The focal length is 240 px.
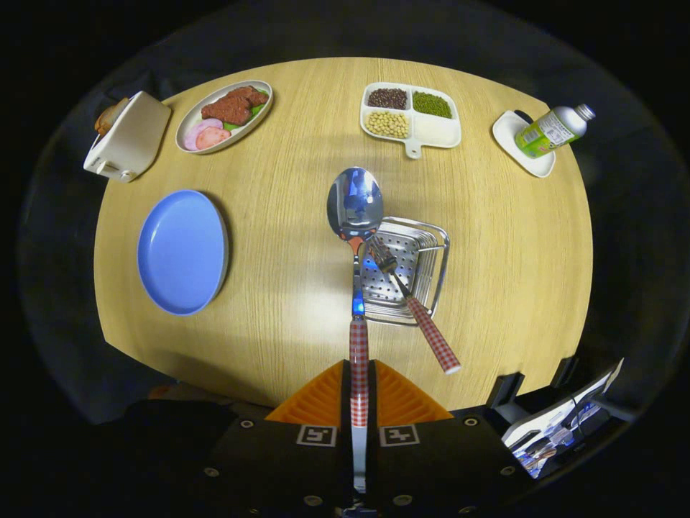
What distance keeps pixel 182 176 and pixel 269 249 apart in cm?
24.7

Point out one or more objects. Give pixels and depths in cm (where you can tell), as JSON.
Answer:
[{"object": "spoon", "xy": [356, 216], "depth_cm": 14.6}, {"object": "fork", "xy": [422, 320]}, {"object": "wire cutlery holder", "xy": [430, 269]}]

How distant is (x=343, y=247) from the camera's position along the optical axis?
11.54 inches

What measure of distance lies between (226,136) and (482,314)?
0.506 metres

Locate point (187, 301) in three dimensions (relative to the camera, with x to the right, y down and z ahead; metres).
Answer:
(-0.243, 0.070, 0.300)

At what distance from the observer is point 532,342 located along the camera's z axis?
0.852ft

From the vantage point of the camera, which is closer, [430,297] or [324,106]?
[430,297]

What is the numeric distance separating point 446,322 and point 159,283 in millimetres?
453

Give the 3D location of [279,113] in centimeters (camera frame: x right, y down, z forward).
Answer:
(-11.5, -28.2, 31.4)

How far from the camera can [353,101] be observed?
0.304 metres

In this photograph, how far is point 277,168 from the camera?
1.006 feet

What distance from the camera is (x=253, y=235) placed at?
0.304m

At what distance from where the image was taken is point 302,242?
29.8 cm

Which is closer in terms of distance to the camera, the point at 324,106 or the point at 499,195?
the point at 499,195

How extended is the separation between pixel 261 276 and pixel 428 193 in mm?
255

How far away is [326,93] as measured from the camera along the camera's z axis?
0.309 metres

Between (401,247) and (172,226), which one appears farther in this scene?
(172,226)

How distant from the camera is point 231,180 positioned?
0.312 m
